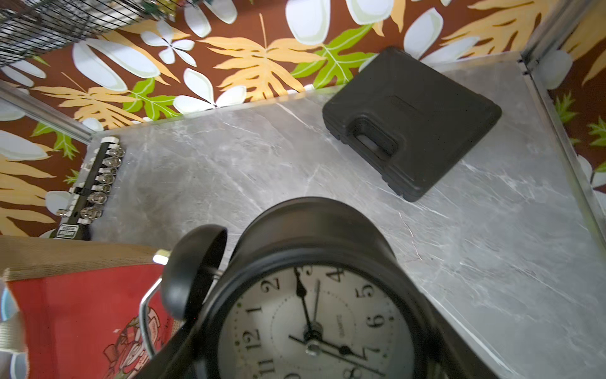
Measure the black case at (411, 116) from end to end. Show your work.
Real size ~ 22.6 cm
Opposite edges: (361, 71), (459, 160)
Apparent size = sqrt((459 - 361)**2 + (160 - 71)**2) = 132 px
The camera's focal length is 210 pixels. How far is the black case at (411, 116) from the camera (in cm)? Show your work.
Depth = focal length * real size / apparent size = 210 * 22.6 / 132 = 36.0 cm
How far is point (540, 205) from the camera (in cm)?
32.7
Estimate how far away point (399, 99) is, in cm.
37.1
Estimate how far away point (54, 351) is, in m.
0.229
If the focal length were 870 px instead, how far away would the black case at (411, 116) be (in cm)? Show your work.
Depth = focal length * real size / apparent size = 870 * 22.6 / 132 = 149.0 cm
